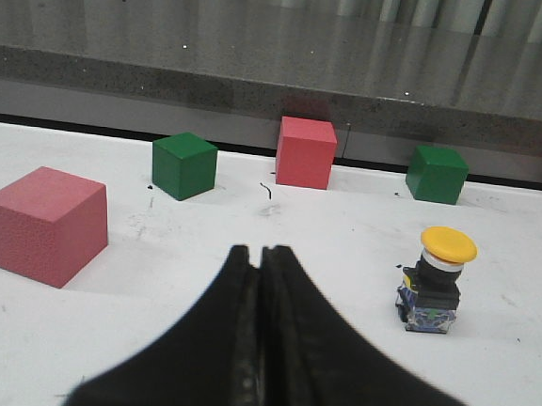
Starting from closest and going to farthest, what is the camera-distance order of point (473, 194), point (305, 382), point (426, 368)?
point (305, 382) < point (426, 368) < point (473, 194)

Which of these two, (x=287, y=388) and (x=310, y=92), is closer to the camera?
(x=287, y=388)

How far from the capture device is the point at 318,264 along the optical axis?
41.0 centimetres

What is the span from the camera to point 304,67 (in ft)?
2.014

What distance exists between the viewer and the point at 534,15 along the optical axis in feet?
3.611

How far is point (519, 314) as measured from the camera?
1.288 feet

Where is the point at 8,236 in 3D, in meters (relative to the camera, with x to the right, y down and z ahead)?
(-0.185, 0.023, 0.329)

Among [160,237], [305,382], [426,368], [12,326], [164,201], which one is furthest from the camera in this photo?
[164,201]

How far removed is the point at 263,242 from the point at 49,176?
187 mm

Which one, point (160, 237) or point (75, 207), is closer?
point (75, 207)

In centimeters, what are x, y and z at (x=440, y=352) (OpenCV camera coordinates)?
(12.2, 10.7, 34.4)

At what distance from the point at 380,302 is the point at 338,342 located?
1.064ft

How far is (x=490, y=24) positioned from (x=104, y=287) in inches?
44.09

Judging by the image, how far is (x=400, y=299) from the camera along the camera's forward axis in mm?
375

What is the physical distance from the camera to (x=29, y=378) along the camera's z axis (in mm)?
278

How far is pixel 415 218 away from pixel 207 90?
27.9cm

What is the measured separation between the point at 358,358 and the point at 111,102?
54.8 centimetres

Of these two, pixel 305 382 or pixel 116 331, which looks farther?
pixel 116 331

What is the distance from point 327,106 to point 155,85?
0.206m

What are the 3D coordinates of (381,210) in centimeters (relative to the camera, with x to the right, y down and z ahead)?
(12.1, 0.8, 50.7)

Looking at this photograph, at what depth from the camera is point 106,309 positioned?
13.04 inches

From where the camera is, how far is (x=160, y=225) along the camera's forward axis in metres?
0.426

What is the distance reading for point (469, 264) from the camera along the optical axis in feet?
1.456
